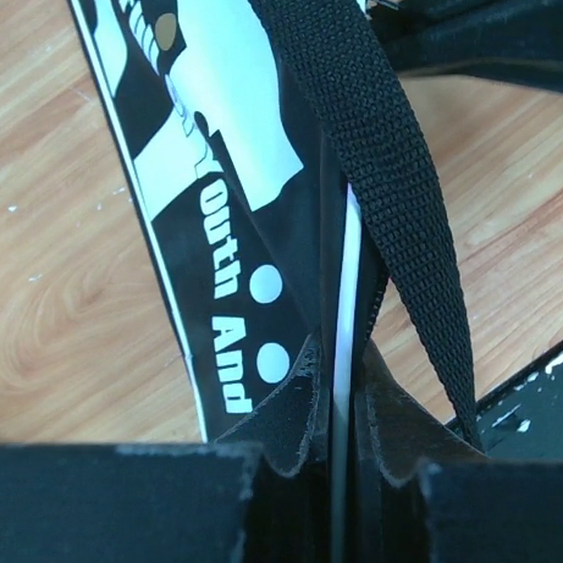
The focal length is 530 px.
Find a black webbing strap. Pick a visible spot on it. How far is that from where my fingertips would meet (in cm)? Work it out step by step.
Where the fingertips would meet: at (344, 348), depth ≈ 14.9 cm
Black webbing strap: at (326, 48), depth ≈ 10.4 cm
Forward = object depth − fingertip depth = 10.4 − 14.9 = -4.5 cm
Right of the fingertips ≈ -0.3 cm
Down from the fingertips ≈ -6.5 cm
Straight-line distance = √(forward² + right² + down²) = √((-4.5)² + (-0.3)² + (-6.5)²) = 7.9 cm
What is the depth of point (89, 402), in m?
0.290
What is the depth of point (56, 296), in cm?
28.8
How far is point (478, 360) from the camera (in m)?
0.294
